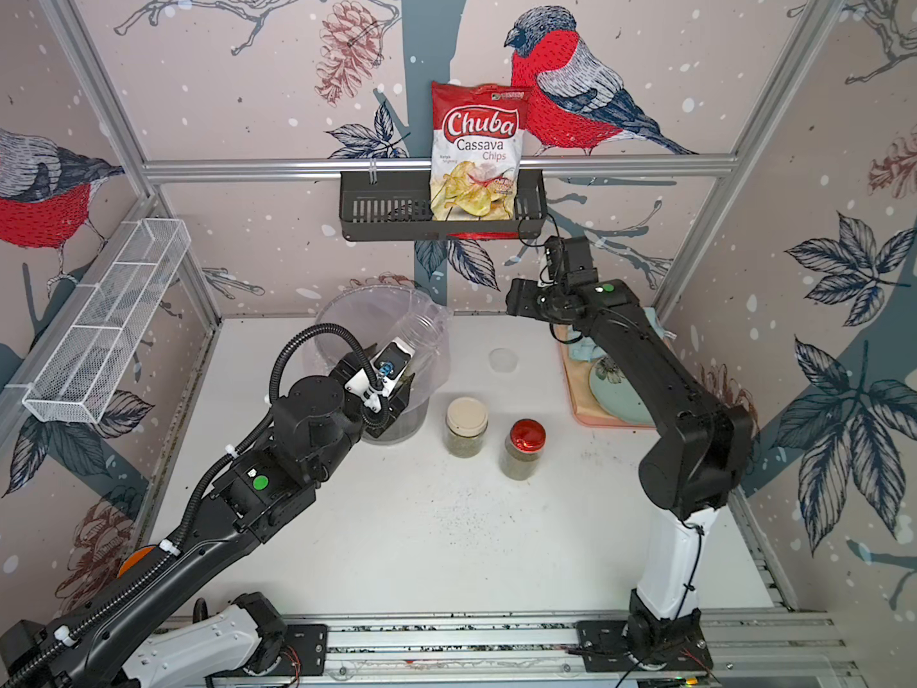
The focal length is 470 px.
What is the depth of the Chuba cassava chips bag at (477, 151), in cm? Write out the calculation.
Real size ≈ 16.9 cm
Edges: (432, 151), (522, 151)
Size in pixels = 522 − 432 = 90 px
Distance from the camera = focal length × real size ÷ size in pixels = 470 × 16.9 ÷ 90 = 88.3 cm
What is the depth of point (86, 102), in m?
0.82
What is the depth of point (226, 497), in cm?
48.0
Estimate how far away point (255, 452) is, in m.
0.52
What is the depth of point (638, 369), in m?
0.58
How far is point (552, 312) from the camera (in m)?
0.76
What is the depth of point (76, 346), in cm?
74.5
